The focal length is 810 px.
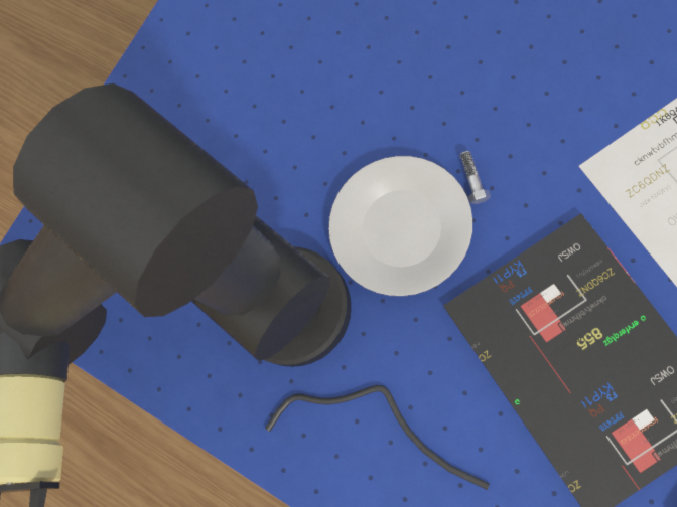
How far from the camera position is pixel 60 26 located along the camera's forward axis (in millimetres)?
2025

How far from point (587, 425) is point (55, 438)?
49.1cm

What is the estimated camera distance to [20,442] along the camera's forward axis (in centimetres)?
71.6

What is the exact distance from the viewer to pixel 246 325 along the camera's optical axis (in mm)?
643

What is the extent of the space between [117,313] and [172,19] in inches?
13.54

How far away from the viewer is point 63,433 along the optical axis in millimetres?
1797

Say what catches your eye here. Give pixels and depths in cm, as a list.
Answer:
- plate (401, 225): 83.5 cm
- bolt (474, 179): 82.0 cm

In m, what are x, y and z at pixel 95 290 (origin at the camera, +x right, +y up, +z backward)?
(-0.159, -0.024, -0.536)

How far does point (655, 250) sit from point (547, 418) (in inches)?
7.76

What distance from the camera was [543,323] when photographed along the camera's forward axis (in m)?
0.78

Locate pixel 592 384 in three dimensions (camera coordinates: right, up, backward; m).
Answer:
(0.241, -0.125, -0.761)

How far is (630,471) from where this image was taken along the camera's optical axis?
73.9 cm

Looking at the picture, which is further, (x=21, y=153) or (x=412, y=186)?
(x=412, y=186)

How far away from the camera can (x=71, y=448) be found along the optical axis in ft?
5.86

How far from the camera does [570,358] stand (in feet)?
2.53

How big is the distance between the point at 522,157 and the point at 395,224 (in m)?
0.15
